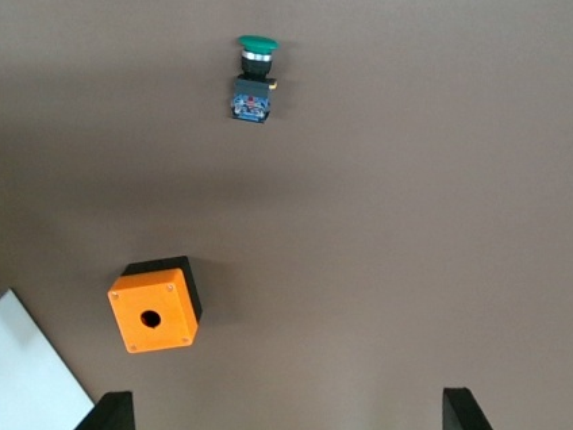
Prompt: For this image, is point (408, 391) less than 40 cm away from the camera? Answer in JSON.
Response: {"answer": false}

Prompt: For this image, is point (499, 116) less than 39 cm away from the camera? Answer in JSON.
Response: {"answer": false}

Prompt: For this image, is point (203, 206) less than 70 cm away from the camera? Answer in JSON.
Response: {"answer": true}

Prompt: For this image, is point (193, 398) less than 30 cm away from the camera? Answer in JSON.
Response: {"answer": false}

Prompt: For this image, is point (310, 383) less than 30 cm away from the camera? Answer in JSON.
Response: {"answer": false}

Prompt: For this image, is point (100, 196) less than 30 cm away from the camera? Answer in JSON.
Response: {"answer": false}

